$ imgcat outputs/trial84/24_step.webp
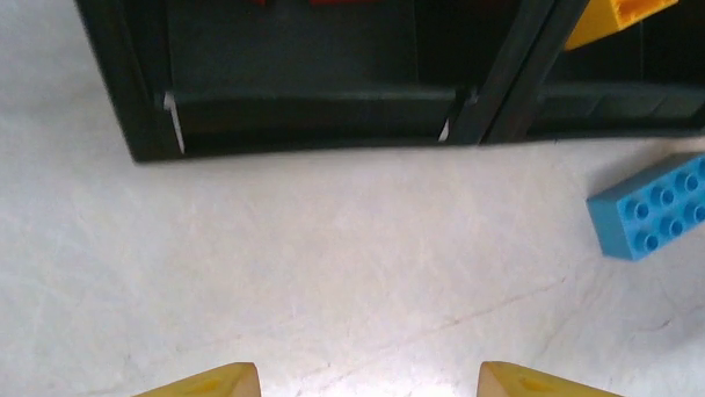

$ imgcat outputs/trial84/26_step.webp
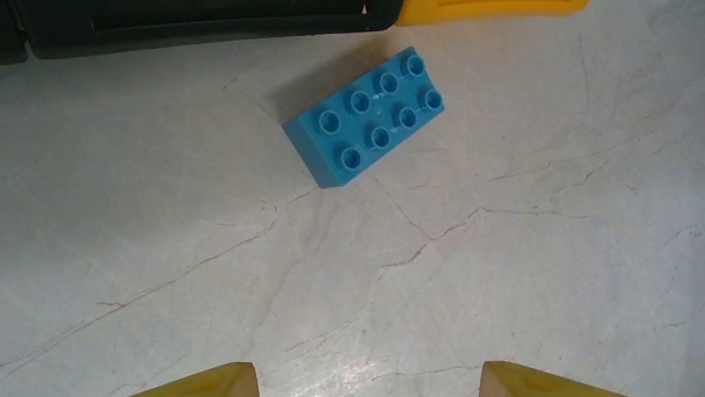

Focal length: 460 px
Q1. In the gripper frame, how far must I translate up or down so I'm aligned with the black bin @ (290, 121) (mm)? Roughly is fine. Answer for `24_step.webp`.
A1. 35 millimeters up.

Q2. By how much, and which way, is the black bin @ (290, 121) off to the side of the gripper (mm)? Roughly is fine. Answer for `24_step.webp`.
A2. 24 millimeters to the left.

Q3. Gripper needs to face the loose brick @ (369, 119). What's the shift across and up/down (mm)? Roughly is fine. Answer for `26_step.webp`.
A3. 1 millimeter to the right / 26 millimeters up.

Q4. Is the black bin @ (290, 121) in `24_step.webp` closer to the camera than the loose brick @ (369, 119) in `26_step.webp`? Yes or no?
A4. Yes.

